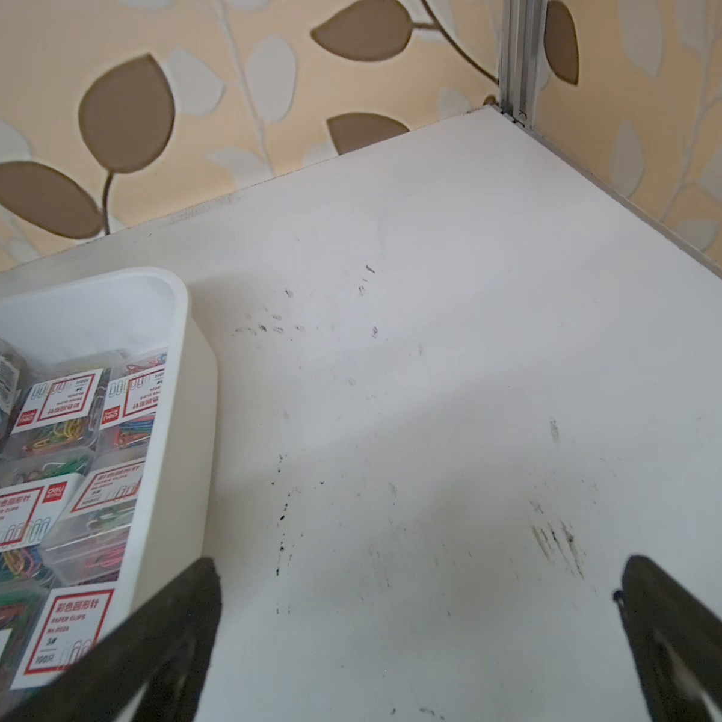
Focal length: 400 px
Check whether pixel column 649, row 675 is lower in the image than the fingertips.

yes

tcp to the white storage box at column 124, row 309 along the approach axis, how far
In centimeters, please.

20.2 centimetres

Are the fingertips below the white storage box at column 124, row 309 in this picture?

yes

